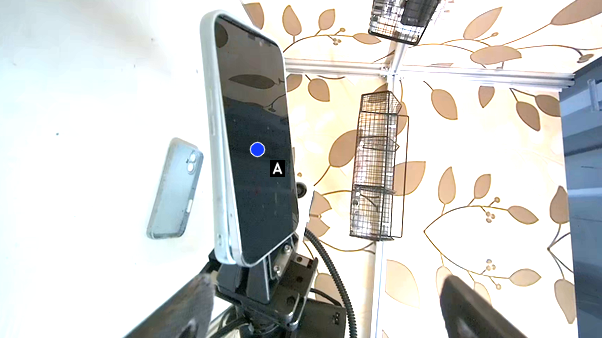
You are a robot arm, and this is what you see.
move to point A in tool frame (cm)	5 left; 2 up; 8 forward
